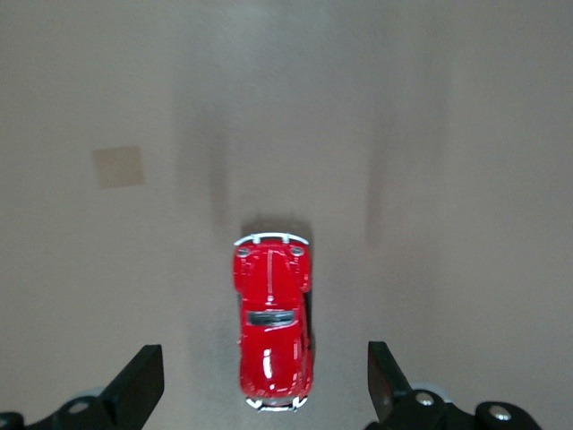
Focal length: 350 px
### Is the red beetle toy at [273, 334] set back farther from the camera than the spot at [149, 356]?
yes

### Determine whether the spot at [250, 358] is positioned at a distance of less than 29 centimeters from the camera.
yes

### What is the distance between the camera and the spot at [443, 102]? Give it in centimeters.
20

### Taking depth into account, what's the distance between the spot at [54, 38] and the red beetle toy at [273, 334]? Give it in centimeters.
21

